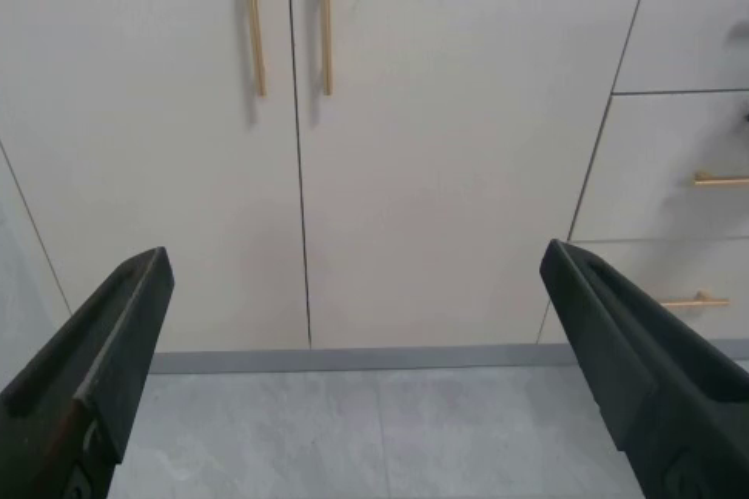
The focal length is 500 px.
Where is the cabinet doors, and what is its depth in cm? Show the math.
Position in the image: (292, 154)
Edges: (18, 180), (298, 164)
Size in the image = √((298 − 18)² + (180 − 164)²) = 280 px
Real size ≈ 39.9 cm
Distance from the camera = focal length × real size / size in the image = 500 × 39.9 / 280 = 71.2 cm
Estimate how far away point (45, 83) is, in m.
0.633
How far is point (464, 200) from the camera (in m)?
0.738
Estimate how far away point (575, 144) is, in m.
0.684
